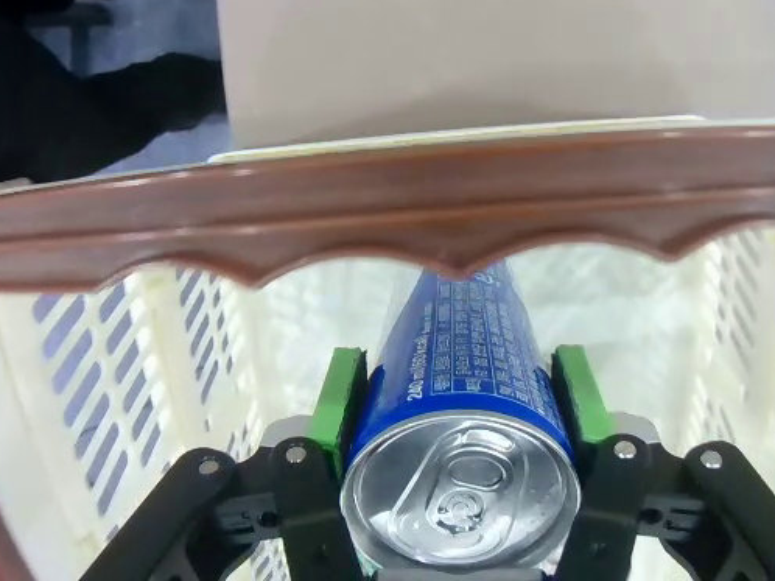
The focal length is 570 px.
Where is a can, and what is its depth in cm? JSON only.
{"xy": [462, 480], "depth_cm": 9.9}
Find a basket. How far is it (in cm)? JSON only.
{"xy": [763, 343], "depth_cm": 18.8}
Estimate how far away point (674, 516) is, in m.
0.086
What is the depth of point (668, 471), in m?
0.093
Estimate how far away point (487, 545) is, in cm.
9.9
